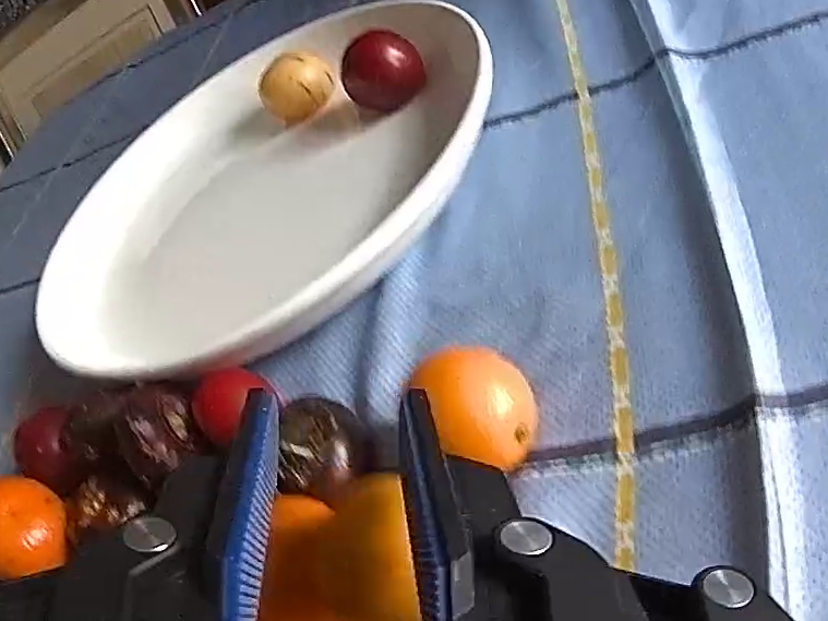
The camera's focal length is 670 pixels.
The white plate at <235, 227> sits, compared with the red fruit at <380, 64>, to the left in the photo.
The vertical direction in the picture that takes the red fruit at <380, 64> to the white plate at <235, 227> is down.
